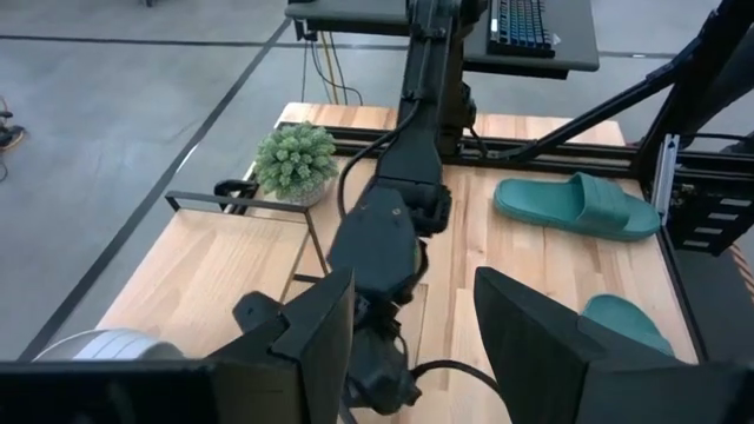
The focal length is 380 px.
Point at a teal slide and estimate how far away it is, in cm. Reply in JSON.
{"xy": [582, 205], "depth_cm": 63.6}
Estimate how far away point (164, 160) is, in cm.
224.6
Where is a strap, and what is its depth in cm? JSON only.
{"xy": [606, 213], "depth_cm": 60.3}
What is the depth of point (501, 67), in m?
0.963
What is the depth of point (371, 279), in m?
0.264
